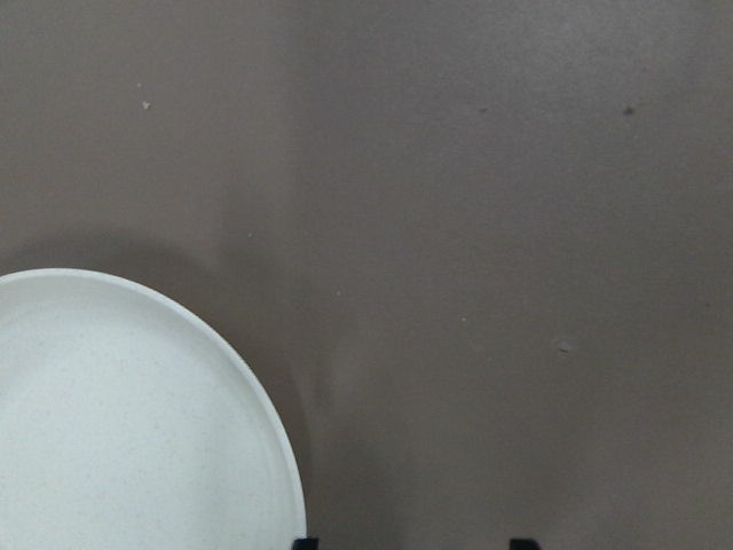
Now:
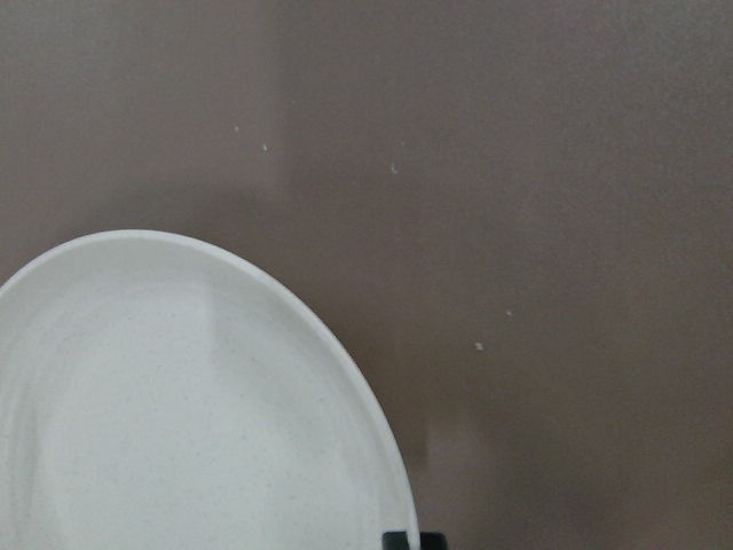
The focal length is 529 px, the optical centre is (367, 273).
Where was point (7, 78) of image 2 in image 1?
out of view
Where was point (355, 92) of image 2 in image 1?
out of view
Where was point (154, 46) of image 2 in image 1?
out of view
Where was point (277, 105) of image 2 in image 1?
out of view
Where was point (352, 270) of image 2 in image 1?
out of view
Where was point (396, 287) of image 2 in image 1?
out of view
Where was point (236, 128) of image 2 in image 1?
out of view
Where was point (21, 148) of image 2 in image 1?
out of view
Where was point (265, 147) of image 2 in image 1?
out of view
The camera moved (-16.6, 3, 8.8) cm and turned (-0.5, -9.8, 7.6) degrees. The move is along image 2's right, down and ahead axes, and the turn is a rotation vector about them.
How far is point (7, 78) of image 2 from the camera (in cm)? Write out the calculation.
Match in image 1: out of view, so can't triangulate
Depth ≈ 24.2 cm
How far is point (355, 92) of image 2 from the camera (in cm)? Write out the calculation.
Match in image 1: out of view, so can't triangulate
Depth ≈ 19.2 cm
